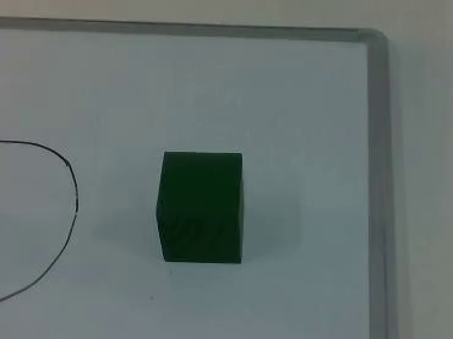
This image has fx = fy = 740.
4 inches wide hole, the green cube pass or not
Answer: yes
Give the depth of the green cube relative to the camera. (in inches)
Answer: about 17.2 inches
